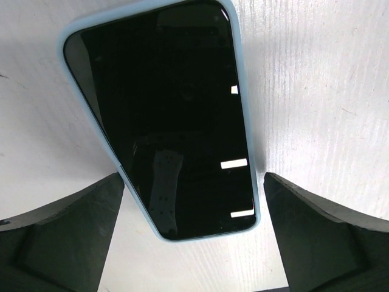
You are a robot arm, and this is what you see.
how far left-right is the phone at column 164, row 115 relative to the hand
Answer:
left: 1.3 cm
